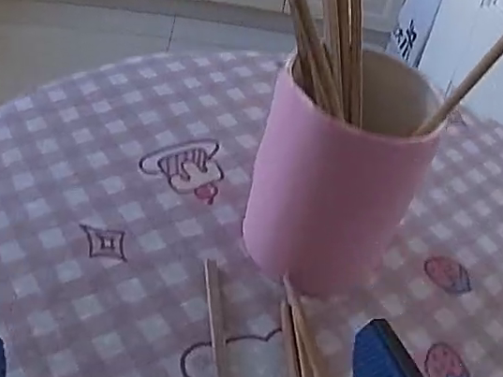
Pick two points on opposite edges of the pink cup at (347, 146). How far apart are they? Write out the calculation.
Real size ≈ 13.1 cm
Endpoints: (308, 294), (374, 51)
Apparent size = √((374 - 308)² + (294 - 51)²) = 252 px
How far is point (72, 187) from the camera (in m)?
0.337
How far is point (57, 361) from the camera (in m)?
0.255
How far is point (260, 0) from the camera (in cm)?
190.7
